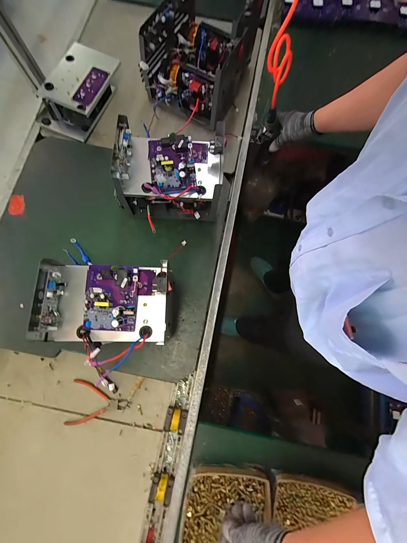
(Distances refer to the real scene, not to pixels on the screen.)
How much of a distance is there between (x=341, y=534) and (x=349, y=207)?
1.362 feet

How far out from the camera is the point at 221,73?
0.58 meters

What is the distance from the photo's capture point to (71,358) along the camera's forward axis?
25.12 inches

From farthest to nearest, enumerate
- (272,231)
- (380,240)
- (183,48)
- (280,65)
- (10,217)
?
(272,231)
(183,48)
(10,217)
(280,65)
(380,240)

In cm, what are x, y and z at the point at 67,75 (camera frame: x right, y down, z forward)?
(-40.1, -57.7, 68.7)

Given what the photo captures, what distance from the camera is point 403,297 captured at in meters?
0.20

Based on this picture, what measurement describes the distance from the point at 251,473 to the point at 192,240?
553 mm

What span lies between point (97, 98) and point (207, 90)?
0.31m

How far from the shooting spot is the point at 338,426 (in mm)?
1076

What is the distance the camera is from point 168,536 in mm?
506

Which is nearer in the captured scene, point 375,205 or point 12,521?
point 375,205

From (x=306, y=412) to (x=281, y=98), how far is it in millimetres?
1356

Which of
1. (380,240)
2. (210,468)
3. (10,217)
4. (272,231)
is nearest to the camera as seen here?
(380,240)

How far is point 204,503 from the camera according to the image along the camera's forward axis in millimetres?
493

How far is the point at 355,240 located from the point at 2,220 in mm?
811

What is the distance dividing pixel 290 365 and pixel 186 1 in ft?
4.99

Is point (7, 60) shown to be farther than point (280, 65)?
Yes

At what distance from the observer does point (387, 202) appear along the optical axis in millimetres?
225

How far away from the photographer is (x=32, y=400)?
616mm

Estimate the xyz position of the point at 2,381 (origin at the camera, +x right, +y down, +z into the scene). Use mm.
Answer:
(-540, 295, 625)

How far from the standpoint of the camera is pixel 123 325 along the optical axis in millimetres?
451

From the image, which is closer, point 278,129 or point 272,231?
point 278,129

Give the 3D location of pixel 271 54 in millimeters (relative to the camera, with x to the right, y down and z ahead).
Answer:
(149, -476, 511)
